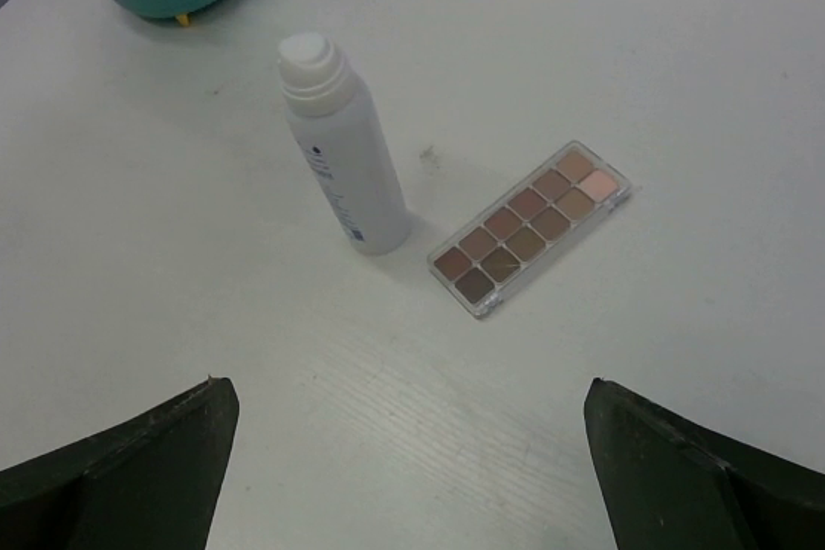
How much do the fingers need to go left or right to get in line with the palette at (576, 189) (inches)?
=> right: 4.2 inches
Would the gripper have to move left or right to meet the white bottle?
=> left
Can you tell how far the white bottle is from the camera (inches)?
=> 10.5 inches
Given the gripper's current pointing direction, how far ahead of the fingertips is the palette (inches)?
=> 8.7 inches
